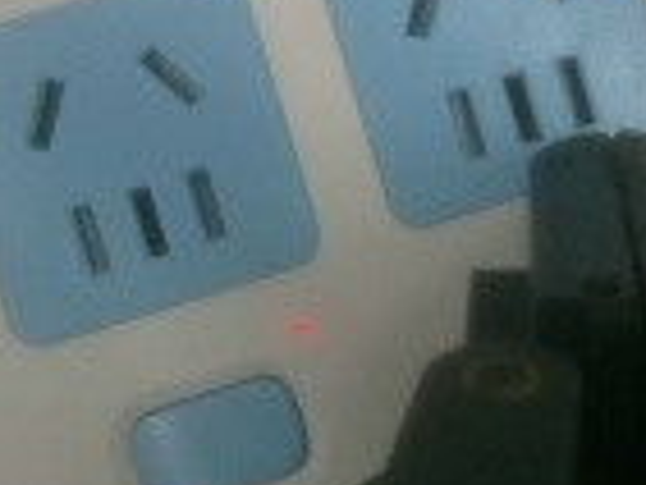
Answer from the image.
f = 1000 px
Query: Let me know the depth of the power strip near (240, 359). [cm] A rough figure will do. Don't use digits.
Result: Eleven centimetres.
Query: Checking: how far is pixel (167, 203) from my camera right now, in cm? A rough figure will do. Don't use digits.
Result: Eleven centimetres.
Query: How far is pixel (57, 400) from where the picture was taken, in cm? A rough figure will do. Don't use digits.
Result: Twelve centimetres.
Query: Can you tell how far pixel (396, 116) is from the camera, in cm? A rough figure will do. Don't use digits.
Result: Eleven centimetres.
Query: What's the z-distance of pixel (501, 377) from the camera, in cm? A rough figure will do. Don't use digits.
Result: Seven centimetres.
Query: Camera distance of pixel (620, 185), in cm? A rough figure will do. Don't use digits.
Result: Nine centimetres.
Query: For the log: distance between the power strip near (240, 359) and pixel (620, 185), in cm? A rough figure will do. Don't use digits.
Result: Five centimetres.
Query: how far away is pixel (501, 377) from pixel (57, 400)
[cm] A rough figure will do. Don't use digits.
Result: Six centimetres.
